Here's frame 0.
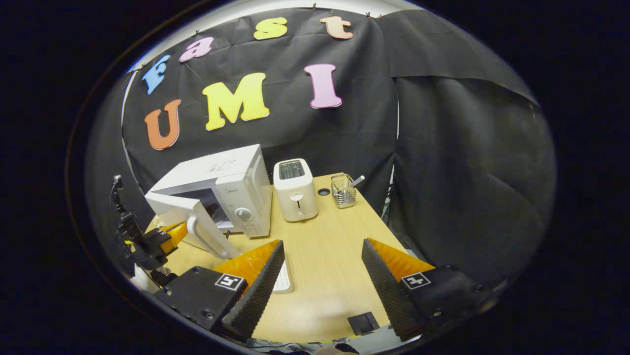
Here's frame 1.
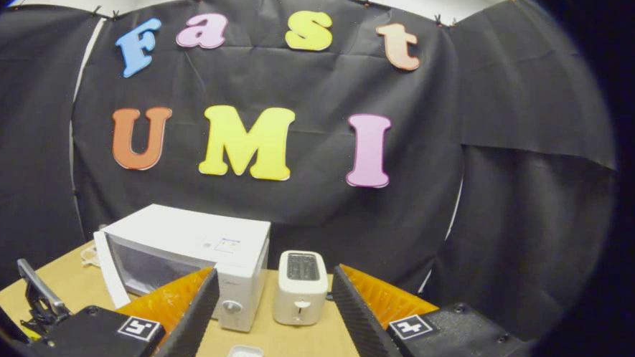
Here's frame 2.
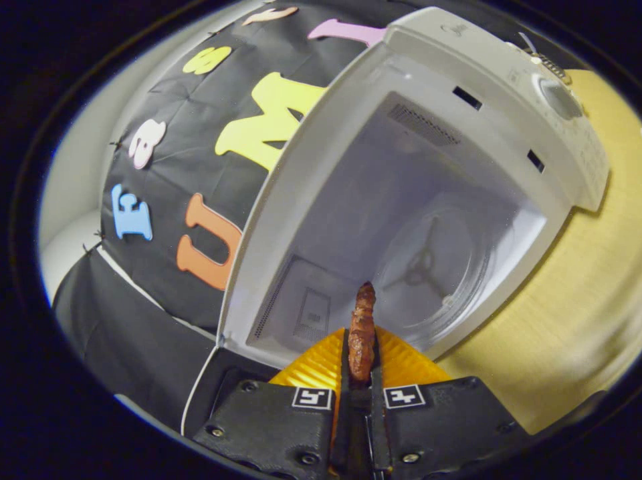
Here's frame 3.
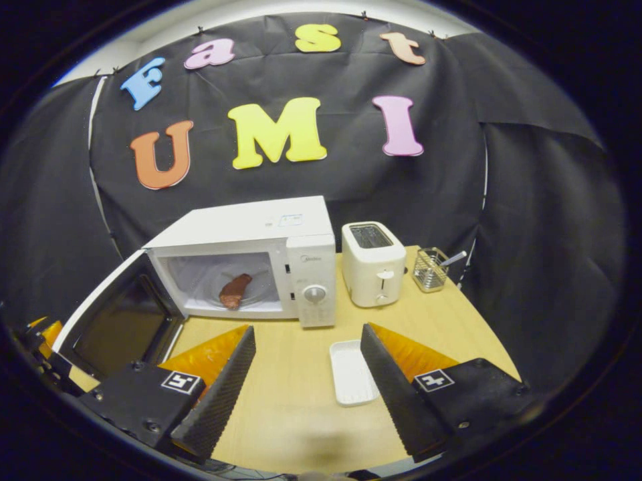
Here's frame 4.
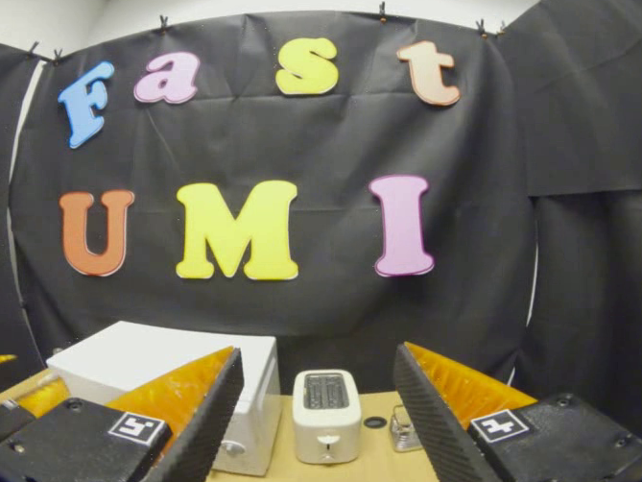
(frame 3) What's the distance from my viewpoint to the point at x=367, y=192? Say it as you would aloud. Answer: thirty-two inches
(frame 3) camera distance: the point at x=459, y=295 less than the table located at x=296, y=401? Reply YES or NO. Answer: NO
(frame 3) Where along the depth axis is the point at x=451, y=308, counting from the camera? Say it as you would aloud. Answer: eighteen inches
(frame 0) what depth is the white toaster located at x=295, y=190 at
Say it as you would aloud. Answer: eighteen inches
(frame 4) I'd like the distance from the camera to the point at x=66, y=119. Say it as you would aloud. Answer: thirty inches
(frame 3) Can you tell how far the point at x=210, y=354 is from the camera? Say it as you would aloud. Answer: four inches
